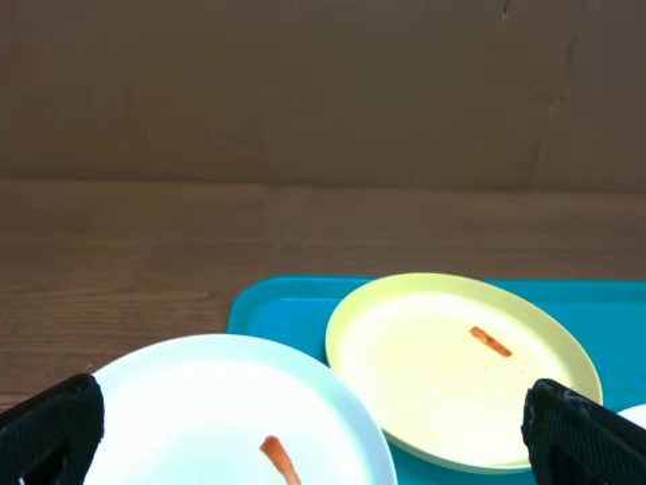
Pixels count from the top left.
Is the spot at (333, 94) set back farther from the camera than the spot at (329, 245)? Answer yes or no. yes
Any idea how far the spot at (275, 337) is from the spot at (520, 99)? roughly 17.8 inches
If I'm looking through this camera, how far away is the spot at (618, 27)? roughly 20.8 inches
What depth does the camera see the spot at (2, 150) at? roughly 23.1 inches
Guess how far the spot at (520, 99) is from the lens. roughly 22.4 inches
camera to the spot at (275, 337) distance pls roughly 13.6 inches
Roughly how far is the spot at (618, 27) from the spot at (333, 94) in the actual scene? roughly 13.8 inches
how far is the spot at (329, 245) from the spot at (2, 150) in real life roughly 18.9 inches
